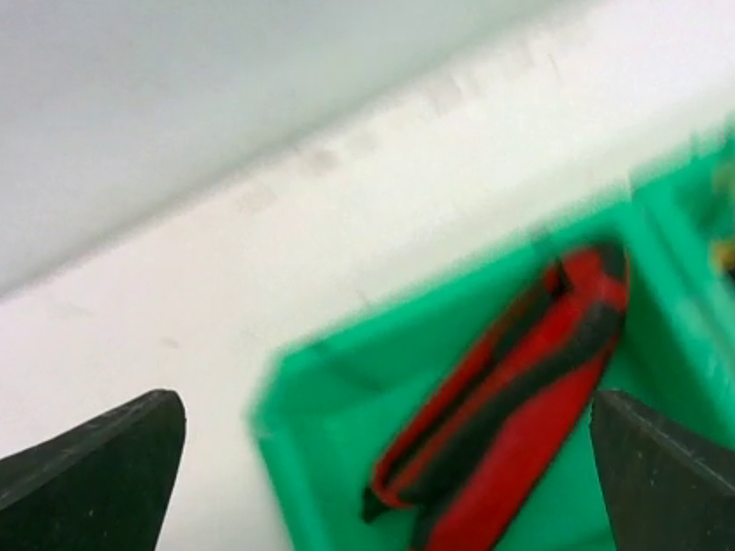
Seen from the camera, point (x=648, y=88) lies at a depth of 327 millimeters.
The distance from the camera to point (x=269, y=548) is 310 millimeters.
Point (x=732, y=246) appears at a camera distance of 280 millimeters.
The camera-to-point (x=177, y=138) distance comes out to 341 millimeters.
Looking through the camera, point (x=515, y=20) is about 343 millimeters away.
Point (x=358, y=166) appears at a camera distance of 361 millimeters.
